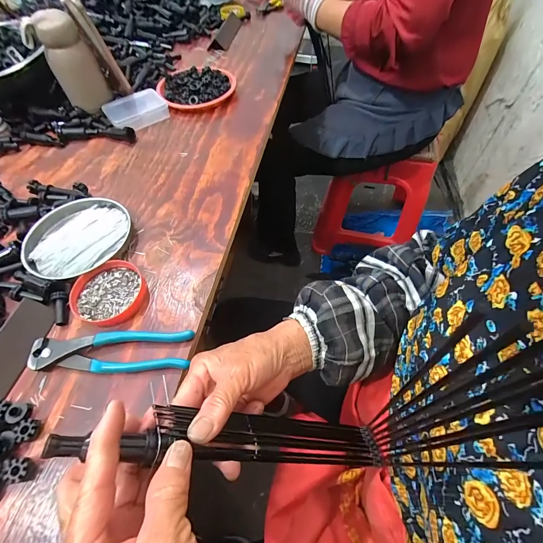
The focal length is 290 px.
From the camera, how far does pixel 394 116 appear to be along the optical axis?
719 millimetres

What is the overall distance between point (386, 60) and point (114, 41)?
59.2cm

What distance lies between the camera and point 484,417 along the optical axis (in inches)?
6.54

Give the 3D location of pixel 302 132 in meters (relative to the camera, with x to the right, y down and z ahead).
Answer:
(0.093, -0.408, 0.861)

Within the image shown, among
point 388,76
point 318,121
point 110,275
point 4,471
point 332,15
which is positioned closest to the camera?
point 4,471

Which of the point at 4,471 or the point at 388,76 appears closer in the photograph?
the point at 4,471

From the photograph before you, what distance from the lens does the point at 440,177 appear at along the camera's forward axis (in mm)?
1513

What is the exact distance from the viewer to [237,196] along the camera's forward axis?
443mm

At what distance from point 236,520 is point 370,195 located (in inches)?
56.47

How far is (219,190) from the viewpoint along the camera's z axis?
1.472 ft

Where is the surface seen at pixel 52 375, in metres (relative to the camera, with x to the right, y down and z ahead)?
(-0.229, 0.108, 0.309)

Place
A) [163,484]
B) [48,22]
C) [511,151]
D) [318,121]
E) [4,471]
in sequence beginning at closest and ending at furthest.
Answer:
[163,484], [4,471], [48,22], [318,121], [511,151]

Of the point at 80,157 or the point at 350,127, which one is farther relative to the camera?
the point at 350,127

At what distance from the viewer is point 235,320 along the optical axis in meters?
0.580

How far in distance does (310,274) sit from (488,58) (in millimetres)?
1222

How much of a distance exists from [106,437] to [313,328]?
19.0cm

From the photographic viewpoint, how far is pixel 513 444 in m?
0.157

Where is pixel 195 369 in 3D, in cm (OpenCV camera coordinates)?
(-6.9, 8.8, 26.5)

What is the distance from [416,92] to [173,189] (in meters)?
0.605

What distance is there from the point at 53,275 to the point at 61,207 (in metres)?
0.110

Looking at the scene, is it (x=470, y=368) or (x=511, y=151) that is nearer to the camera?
(x=470, y=368)

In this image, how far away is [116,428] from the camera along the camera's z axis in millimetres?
182

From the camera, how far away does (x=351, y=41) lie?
56.0 cm
